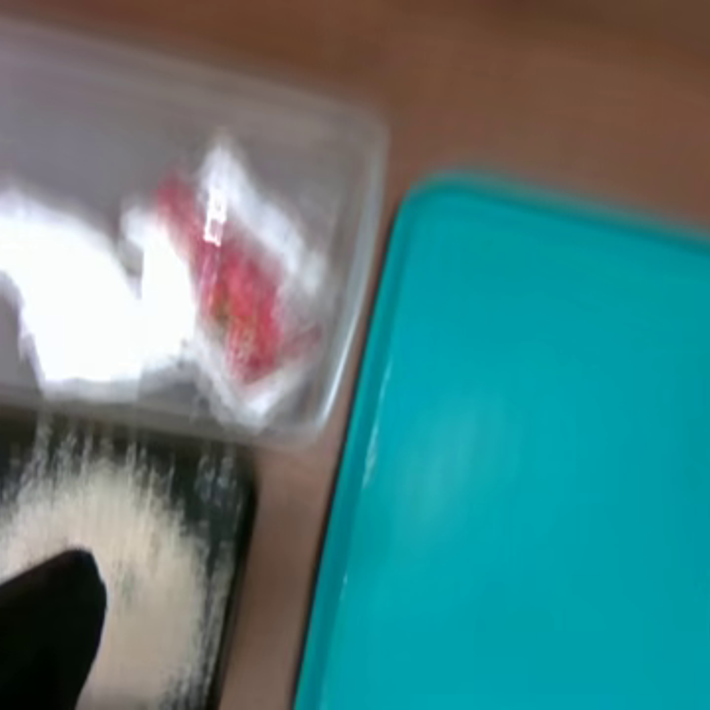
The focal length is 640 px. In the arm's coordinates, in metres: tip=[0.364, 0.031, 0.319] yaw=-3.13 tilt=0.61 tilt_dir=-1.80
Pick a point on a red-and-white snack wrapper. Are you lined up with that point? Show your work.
Red-and-white snack wrapper: pixel (237, 235)
Where the gripper would land, going straight down: (321, 477)
Error right in the picture ≈ -0.059 m
Error up in the picture ≈ 0.153 m
Picture right, in the arm's axes = (cos(yaw), sin(yaw)) = (cos(-3.13), sin(-3.13)) = (-1.000, -0.012)
Picture up, in the arm's axes = (-sin(yaw), cos(yaw)) = (0.012, -1.000)
Move = error right · picture right + error up · picture up = -0.059 · (-1.000, -0.012) + 0.153 · (0.012, -1.000) = (0.061, -0.152) m
Target = tip + move = (0.364, 0.031) + (0.061, -0.152) = (0.425, -0.121) m
Distance to move = √(0.061² + (-0.152)²) = 0.164 m
Lined up (within 0.02 m)? 0.164 ≥ 0.02, so no
